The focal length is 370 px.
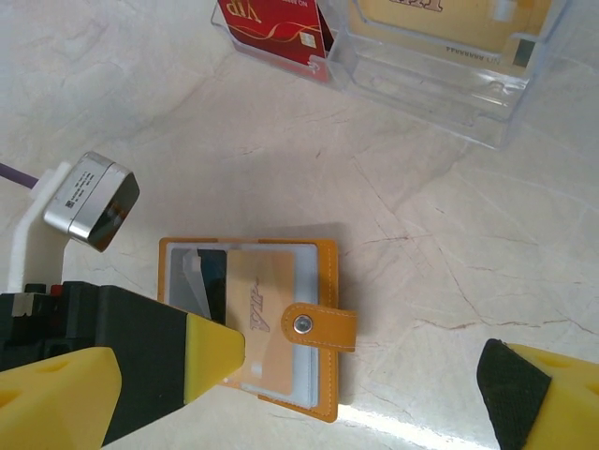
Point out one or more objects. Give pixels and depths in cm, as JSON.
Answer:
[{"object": "red card", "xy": [275, 23], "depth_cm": 22.0}]

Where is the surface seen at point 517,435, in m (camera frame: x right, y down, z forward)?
(0.048, 0.045, 0.079)

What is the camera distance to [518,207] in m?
0.179

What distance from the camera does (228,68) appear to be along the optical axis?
0.904 ft

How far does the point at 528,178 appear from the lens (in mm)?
178

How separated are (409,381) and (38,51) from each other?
1.668 ft

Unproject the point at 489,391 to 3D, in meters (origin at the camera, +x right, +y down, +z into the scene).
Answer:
(0.048, 0.040, 0.089)

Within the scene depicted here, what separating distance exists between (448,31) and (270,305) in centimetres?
17.4

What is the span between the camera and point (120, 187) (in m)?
0.187

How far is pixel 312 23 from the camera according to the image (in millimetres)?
200

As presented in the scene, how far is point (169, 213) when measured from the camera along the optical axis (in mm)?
298

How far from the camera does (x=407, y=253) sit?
20.4 cm

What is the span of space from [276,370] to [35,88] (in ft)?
1.395

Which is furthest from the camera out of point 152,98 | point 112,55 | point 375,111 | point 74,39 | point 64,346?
point 74,39

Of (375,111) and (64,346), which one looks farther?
(375,111)

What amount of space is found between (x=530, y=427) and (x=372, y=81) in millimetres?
192

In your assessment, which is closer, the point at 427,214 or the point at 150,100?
the point at 427,214

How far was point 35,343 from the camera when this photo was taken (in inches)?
5.40
